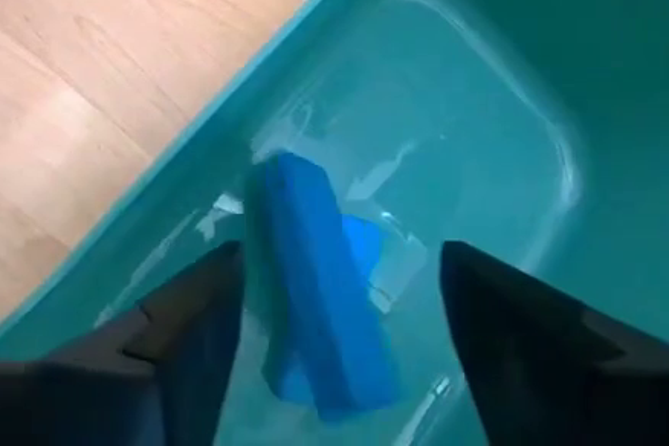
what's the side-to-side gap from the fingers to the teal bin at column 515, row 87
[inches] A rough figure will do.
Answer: 4 in right
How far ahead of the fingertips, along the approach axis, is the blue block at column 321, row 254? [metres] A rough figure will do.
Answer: 0.06 m
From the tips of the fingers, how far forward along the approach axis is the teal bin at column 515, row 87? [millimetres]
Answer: 150 mm
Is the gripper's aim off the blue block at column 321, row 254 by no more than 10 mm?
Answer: nope
